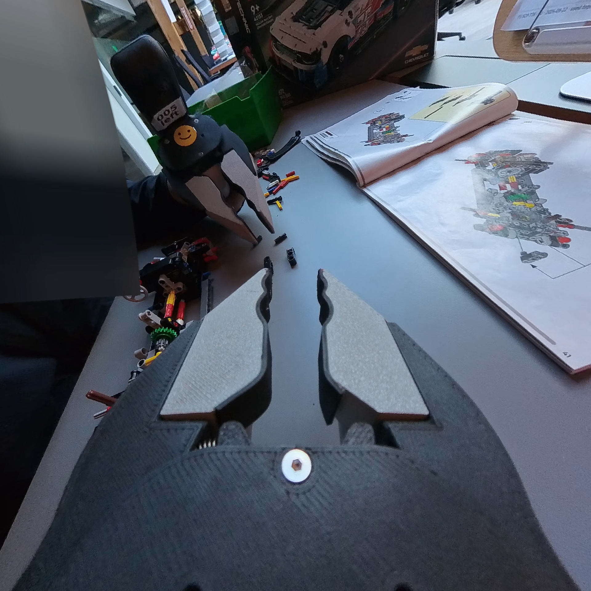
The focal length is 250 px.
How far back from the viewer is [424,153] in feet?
0.969

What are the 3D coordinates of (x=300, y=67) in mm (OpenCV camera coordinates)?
(12, -571, 622)

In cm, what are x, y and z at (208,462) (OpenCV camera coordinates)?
(-1.8, 3.4, 5.0)

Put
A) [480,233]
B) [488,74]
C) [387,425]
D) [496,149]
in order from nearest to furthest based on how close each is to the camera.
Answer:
[387,425] → [480,233] → [496,149] → [488,74]

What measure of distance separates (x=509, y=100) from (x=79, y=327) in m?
0.584

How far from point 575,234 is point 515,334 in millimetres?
94

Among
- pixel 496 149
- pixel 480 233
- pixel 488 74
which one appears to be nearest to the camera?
pixel 480 233

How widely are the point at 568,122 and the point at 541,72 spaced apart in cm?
17.4

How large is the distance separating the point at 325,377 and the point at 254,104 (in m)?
0.590

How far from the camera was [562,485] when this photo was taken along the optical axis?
4.22 inches

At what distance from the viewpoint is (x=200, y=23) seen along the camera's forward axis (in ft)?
12.956

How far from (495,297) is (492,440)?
0.140 meters

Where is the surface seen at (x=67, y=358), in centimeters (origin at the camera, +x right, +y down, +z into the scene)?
(-27.7, 7.7, 30.1)

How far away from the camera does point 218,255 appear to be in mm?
336

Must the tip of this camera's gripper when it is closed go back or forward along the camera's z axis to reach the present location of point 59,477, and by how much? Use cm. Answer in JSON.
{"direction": "forward", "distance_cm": 4.8}

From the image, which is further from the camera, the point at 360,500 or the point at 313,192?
the point at 313,192

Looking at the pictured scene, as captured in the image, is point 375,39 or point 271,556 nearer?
point 271,556

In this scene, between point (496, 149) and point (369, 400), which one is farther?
point (496, 149)

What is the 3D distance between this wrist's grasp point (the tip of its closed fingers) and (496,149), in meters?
0.274

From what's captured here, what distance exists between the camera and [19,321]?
0.264m

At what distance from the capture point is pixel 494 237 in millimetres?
194

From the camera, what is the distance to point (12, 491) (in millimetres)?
215

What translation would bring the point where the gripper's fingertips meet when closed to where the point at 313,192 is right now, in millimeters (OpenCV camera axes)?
(25, -131, 198)

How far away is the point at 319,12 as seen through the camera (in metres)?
0.535

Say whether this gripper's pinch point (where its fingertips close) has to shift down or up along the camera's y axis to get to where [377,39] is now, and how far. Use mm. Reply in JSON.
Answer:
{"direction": "up", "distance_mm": 538}

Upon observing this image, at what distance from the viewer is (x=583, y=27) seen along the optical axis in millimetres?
196

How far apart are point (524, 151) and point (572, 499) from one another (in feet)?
0.937
